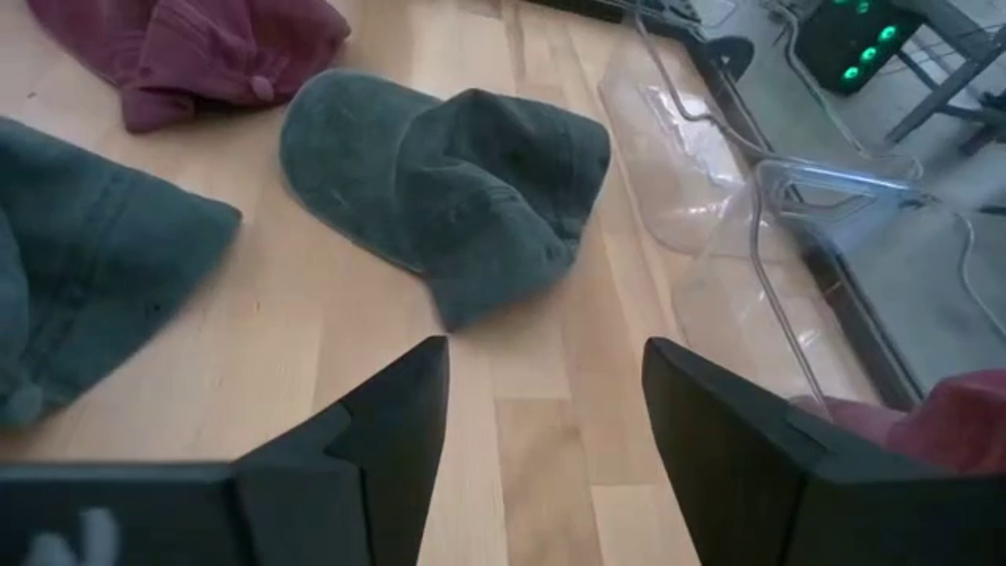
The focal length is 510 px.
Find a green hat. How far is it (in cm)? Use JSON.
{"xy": [448, 170], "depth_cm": 30.7}
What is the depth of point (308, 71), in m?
0.402
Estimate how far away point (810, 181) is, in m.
0.320
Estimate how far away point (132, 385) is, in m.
0.238
